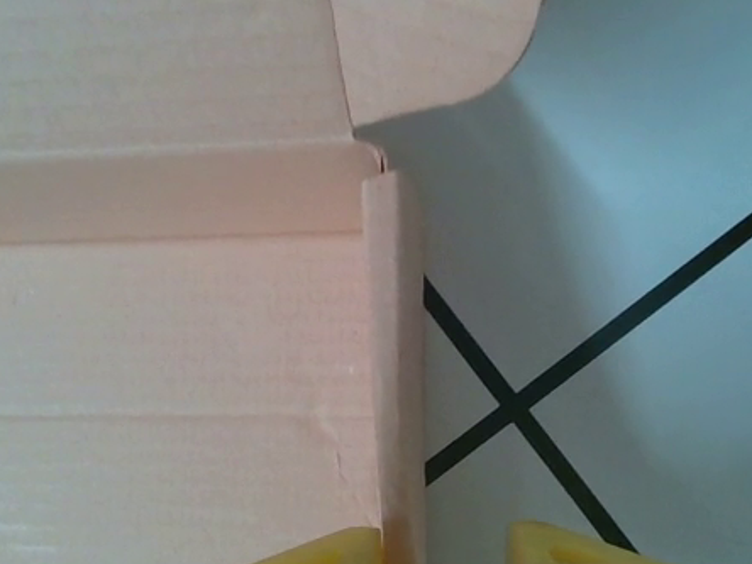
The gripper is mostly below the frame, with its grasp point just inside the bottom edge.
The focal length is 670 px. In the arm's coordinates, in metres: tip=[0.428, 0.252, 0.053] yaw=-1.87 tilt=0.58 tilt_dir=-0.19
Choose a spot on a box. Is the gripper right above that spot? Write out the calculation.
Box: pixel (141, 356)
Where the gripper would land: (455, 506)
Offset right in the image: about -0.066 m
Offset up in the image: about 0.031 m
Image right, in the arm's axes = (cos(yaw), sin(yaw)) = (cos(-1.87), sin(-1.87)) = (-0.295, -0.956)
Image up, in the arm's axes = (-sin(yaw), cos(yaw)) = (0.956, -0.295)
Move = offset right * image right + offset up * image up = -0.066 * (-0.295, -0.956) + 0.031 * (0.956, -0.295) = (0.049, 0.054) m
Goal = tip + move = (0.428, 0.252) + (0.049, 0.054) = (0.477, 0.306) m
Length of the move = sqrt(0.049^2 + 0.054^2) = 0.073 m
Lined up (within 0.02 m)? 0.073 >= 0.02, so no
